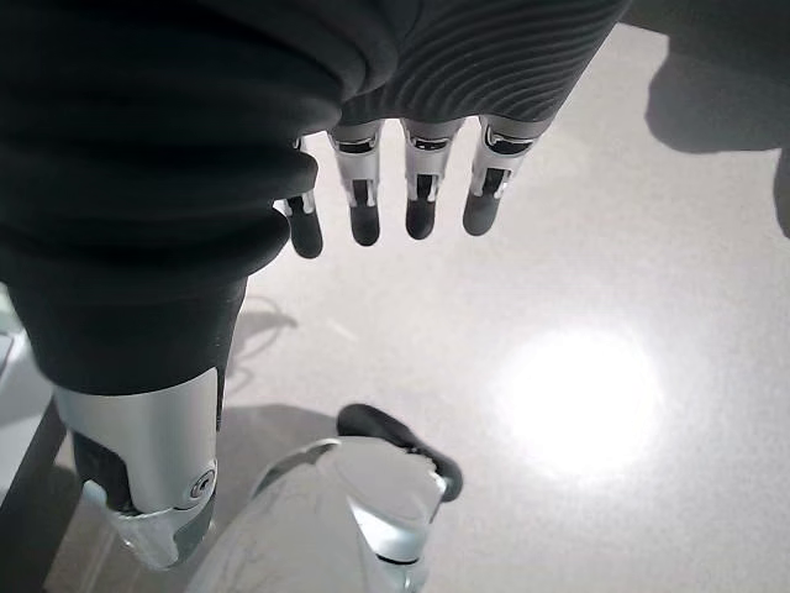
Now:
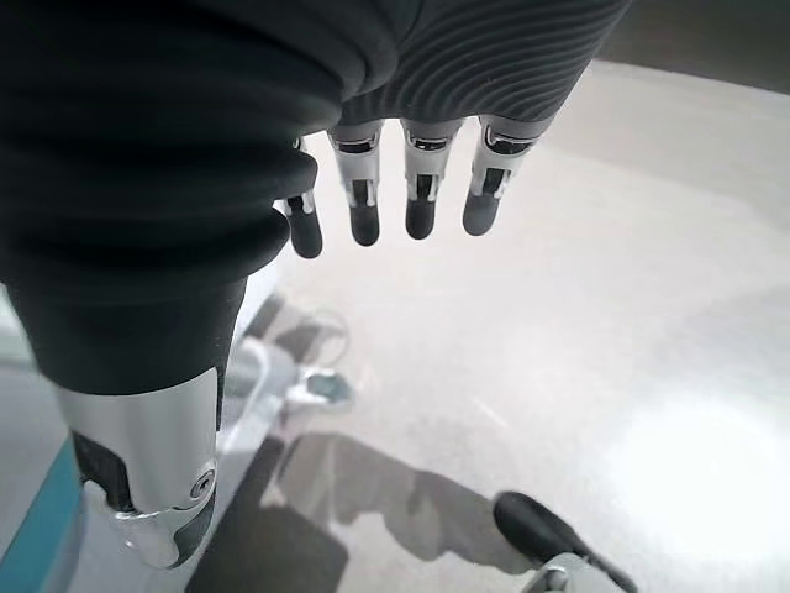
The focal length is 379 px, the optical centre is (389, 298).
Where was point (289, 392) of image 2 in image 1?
hidden
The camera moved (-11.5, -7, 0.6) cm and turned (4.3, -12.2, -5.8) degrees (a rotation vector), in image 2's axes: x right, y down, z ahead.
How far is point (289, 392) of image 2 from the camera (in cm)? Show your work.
Same point in image 1: hidden, so can't triangulate
Depth by eye ≈ 60.9 cm
